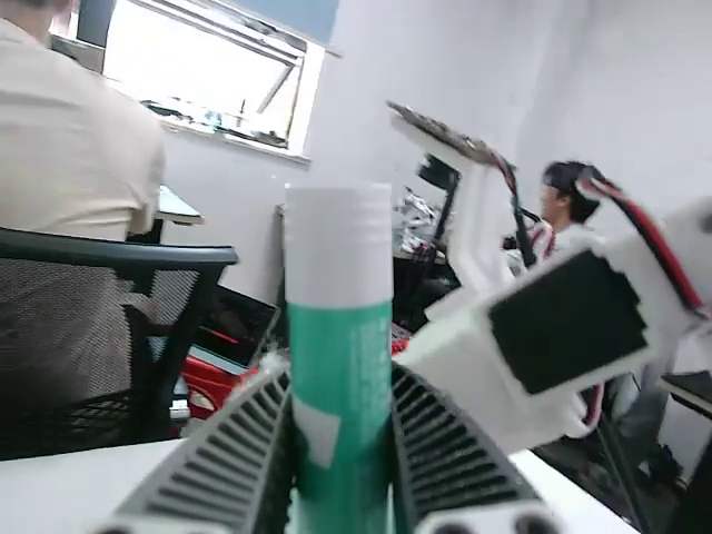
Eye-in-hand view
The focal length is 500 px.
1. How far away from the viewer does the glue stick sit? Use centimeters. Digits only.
10.0
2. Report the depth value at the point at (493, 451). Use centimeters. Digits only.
9.3
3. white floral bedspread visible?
no
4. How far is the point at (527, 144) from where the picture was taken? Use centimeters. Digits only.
266.1
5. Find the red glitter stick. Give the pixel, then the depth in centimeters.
red glitter stick not visible
